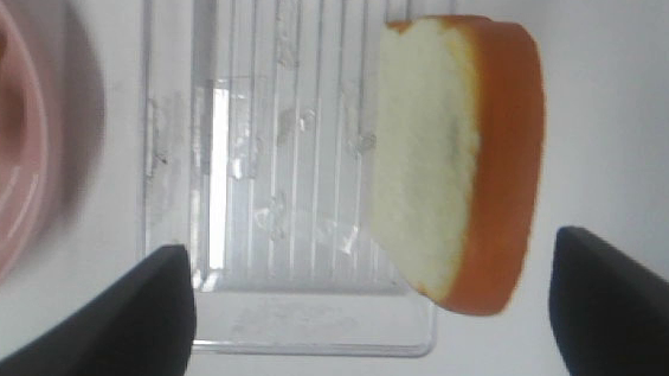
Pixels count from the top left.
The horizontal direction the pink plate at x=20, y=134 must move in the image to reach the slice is right.
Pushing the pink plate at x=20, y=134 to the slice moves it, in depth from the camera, closer
